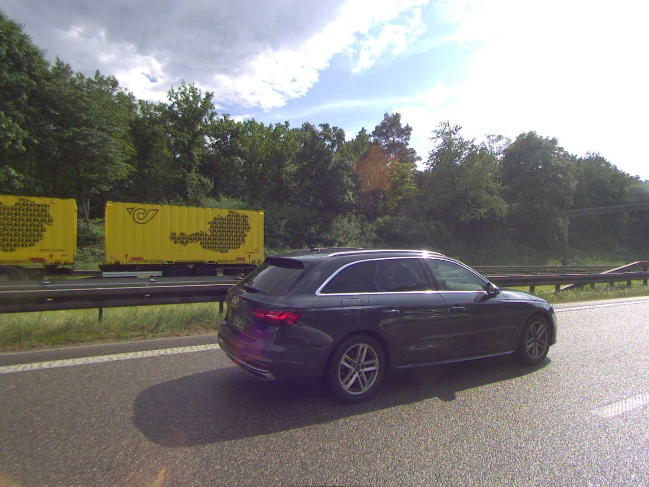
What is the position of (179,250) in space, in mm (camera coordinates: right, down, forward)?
(-7037, 317, 19607)

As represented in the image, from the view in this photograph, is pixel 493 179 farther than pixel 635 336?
Yes

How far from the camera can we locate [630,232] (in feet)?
240

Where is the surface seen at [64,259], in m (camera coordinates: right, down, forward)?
(-11.11, 0.66, 17.28)

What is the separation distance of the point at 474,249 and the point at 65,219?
4220cm

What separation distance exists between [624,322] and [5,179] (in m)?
31.5

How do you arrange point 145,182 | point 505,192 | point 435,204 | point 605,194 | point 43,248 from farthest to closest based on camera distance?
point 605,194 > point 505,192 > point 435,204 > point 145,182 > point 43,248

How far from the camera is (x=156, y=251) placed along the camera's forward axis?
1907 centimetres

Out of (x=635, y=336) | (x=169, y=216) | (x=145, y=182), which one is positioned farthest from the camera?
(x=145, y=182)

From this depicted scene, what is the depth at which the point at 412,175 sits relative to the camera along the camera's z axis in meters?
51.8

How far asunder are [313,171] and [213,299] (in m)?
37.6

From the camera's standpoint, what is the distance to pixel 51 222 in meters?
17.1

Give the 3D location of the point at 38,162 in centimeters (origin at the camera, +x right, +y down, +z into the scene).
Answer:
(-1914, -524, 2713)

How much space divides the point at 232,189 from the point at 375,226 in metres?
15.9

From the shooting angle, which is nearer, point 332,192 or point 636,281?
point 636,281

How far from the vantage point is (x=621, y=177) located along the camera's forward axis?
68.2m

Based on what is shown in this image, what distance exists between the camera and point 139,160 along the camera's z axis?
38.4 meters

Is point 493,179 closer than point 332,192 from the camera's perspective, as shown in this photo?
No

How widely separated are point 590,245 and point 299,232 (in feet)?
170

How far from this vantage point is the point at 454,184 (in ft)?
150

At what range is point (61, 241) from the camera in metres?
17.2

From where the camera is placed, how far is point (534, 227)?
5631 centimetres

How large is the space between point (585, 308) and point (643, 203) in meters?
41.3
